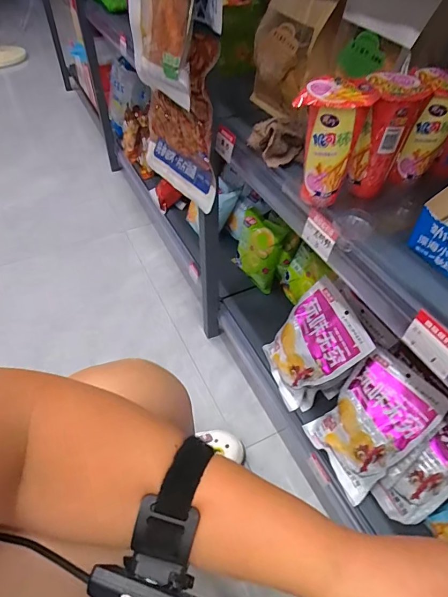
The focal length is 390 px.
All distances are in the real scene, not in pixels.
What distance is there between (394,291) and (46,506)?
352 millimetres

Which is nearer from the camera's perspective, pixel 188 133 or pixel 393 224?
pixel 393 224

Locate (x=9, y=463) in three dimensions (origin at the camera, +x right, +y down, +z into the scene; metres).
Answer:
(-0.125, 0.096, 0.229)

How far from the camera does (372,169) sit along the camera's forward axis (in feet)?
1.386

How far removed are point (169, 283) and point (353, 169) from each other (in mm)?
757

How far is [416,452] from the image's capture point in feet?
1.979

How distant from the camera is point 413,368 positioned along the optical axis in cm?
65.7

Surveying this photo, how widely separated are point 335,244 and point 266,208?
54.8 centimetres

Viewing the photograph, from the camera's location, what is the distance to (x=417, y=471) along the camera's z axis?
598 millimetres

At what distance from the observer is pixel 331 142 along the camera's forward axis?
373mm

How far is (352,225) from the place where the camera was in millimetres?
415

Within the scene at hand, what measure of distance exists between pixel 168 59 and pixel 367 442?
2.021ft

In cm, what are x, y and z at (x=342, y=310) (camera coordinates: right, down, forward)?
(20.4, 2.1, 67.3)

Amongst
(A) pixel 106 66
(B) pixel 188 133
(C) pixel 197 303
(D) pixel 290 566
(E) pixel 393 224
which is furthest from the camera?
(A) pixel 106 66

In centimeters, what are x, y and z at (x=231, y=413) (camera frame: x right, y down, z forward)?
(1.7, 25.3, 86.5)

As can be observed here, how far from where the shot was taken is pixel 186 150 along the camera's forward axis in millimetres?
610

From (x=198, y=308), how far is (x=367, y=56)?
701mm

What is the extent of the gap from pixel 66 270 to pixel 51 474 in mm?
1095

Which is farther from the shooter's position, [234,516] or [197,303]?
[197,303]

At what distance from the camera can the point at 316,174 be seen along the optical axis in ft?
1.322

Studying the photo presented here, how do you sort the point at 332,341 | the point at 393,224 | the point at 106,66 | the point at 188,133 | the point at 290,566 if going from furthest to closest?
the point at 106,66, the point at 332,341, the point at 188,133, the point at 393,224, the point at 290,566

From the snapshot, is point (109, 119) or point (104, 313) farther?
point (109, 119)

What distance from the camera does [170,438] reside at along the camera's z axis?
0.844 feet
